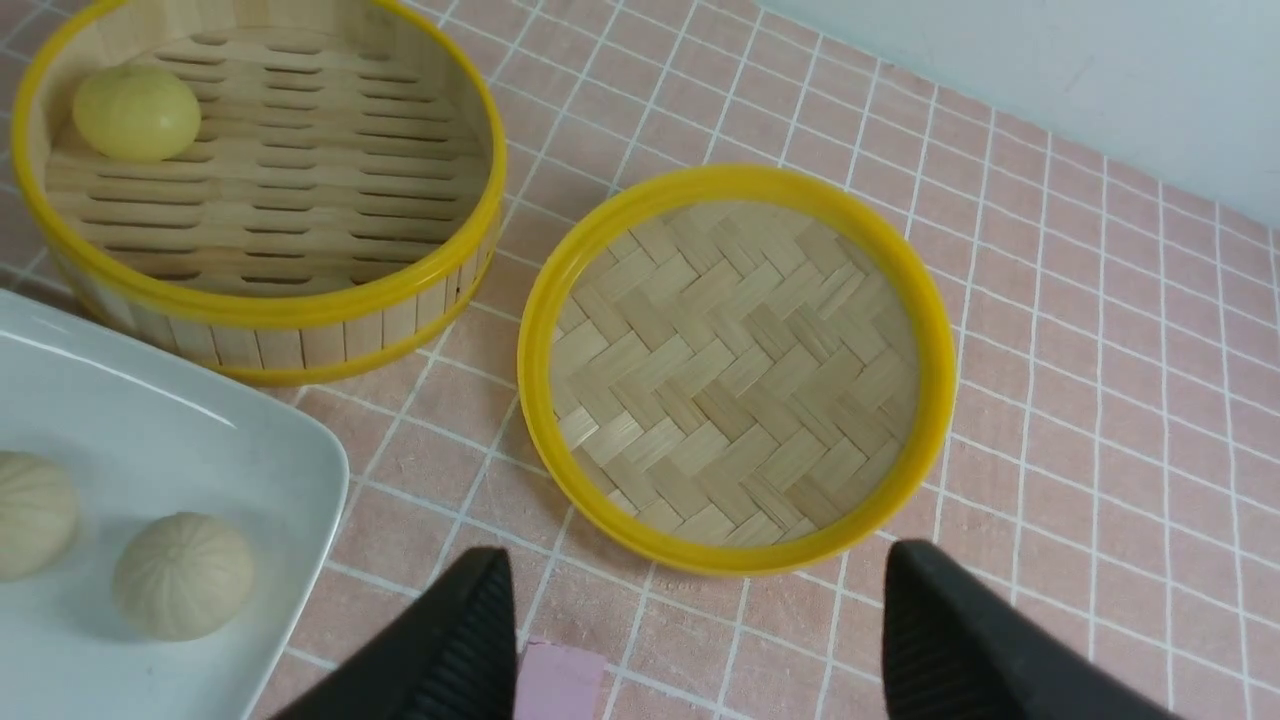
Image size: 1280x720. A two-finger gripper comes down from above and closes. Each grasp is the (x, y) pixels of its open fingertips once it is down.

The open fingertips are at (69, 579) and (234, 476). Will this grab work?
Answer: No

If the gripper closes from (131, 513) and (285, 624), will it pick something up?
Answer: Yes

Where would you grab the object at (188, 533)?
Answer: [[100, 636], [275, 538]]

